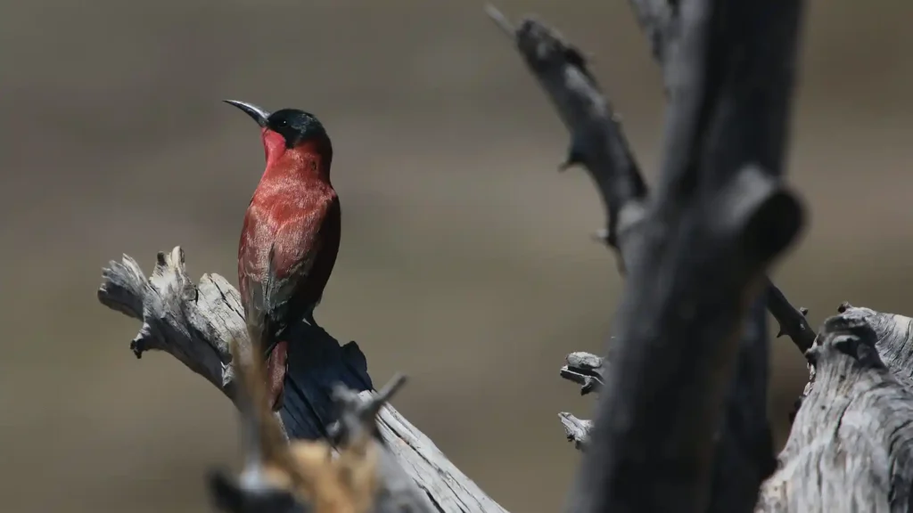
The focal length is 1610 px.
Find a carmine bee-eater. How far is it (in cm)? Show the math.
Location: (288, 231)
Edge pixels: (274, 409), (296, 110)
Apparent size = √((296 − 274)² + (409 − 110)²) = 300 px
Real size ≈ 22.0 cm
Distance = focal length × real size / apparent size = 1610 × 22.0 / 300 = 118.1 cm
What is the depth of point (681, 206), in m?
0.673
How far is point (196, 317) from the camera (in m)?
1.080
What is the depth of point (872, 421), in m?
0.845
